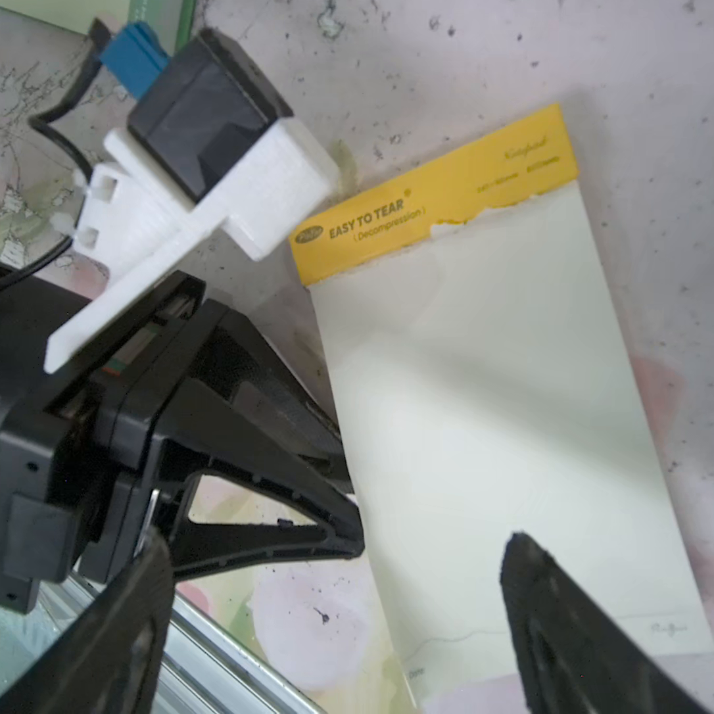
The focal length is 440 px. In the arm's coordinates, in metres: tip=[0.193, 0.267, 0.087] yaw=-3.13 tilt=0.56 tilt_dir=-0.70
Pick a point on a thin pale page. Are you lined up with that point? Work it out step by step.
Thin pale page: at (498, 438)
Going straight down, the gripper lands at: (418, 446)
Gap right in the picture: about 0.026 m
Gap up in the picture: about 0.007 m
Picture right, in the arm's axes = (cos(yaw), sin(yaw)) = (cos(-3.13), sin(-3.13)) = (-1.000, -0.012)
Picture up, in the arm's axes = (-sin(yaw), cos(yaw)) = (0.012, -1.000)
Move = gap right * picture right + gap up * picture up = 0.026 * (-1.000, -0.012) + 0.007 * (0.012, -1.000) = (-0.026, -0.007) m
New position = tip + move = (0.193, 0.267) + (-0.026, -0.007) = (0.167, 0.260) m
Length of the move = sqrt((-0.026)^2 + (-0.007)^2) = 0.027 m
Lined up (within 0.02 m)? 0.027 >= 0.02, so no
